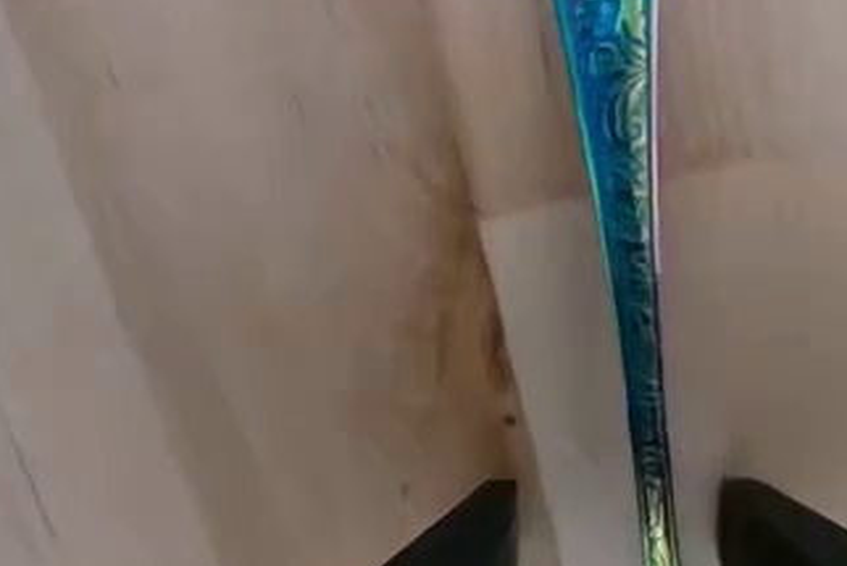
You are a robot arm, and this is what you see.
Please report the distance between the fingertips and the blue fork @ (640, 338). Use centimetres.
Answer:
Roughly 2.9 centimetres.
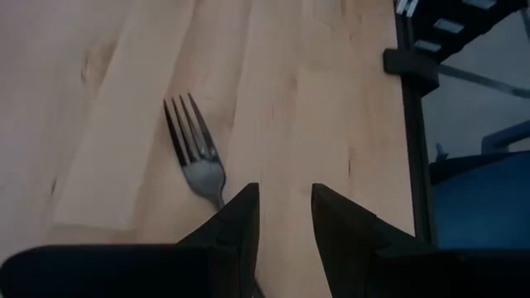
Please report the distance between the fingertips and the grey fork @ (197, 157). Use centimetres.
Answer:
Roughly 8.9 centimetres.
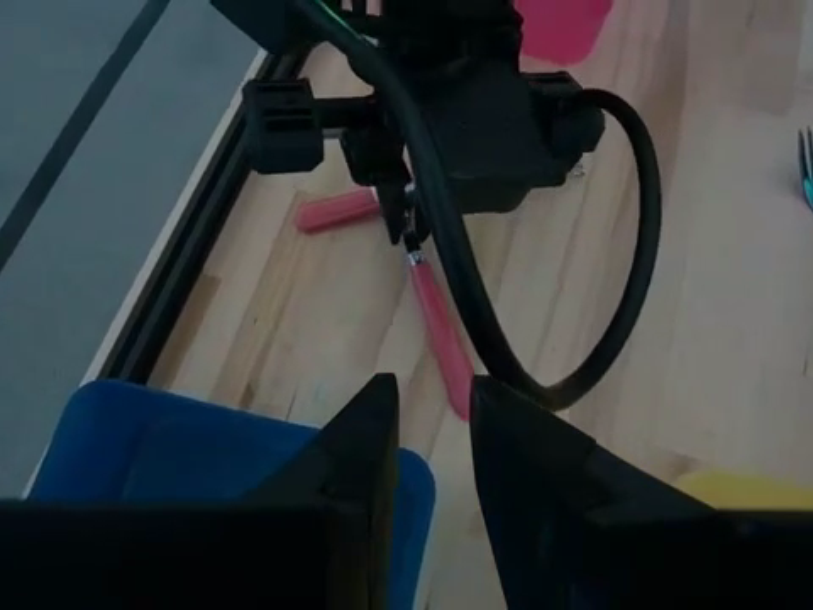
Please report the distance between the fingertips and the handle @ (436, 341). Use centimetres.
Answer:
Roughly 21.6 centimetres.
